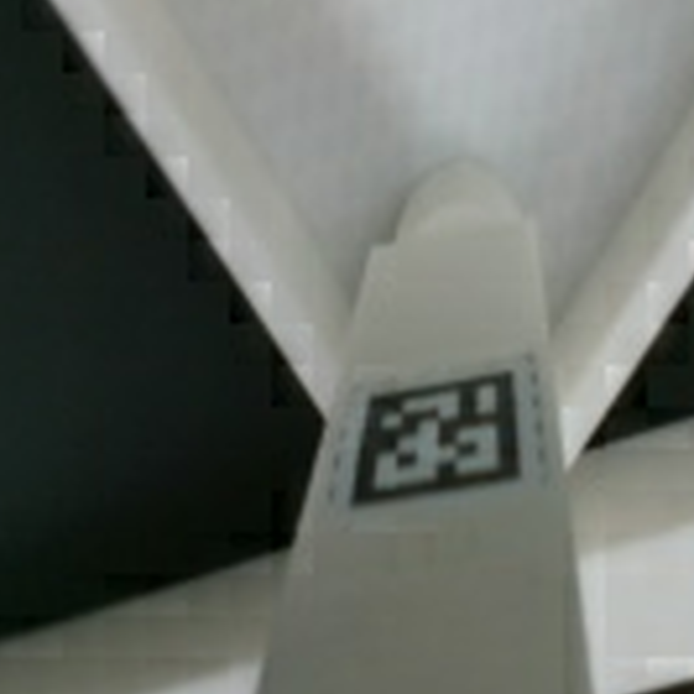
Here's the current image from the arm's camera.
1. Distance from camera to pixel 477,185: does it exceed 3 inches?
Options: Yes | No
Yes
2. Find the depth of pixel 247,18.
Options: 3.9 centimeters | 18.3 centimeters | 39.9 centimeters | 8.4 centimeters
18.3 centimeters
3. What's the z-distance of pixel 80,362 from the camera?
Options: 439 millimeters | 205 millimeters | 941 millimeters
205 millimeters
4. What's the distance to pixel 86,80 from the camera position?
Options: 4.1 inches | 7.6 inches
7.6 inches
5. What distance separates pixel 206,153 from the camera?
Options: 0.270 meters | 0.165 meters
0.165 meters
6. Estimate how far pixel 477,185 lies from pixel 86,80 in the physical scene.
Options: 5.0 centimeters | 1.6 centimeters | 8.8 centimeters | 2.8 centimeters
8.8 centimeters
